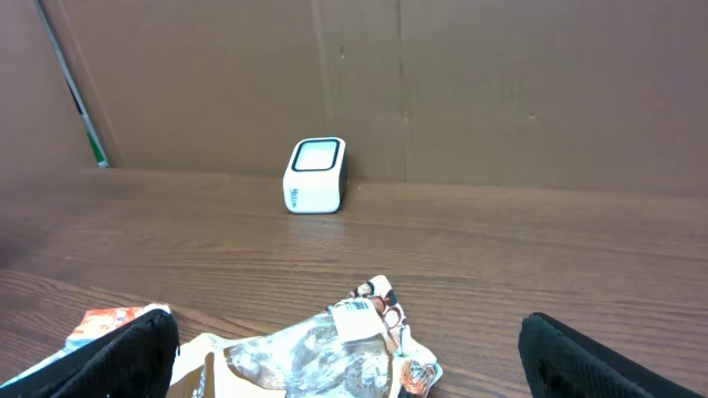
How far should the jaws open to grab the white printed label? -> ~1.5 in
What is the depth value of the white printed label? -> ~12.2 in
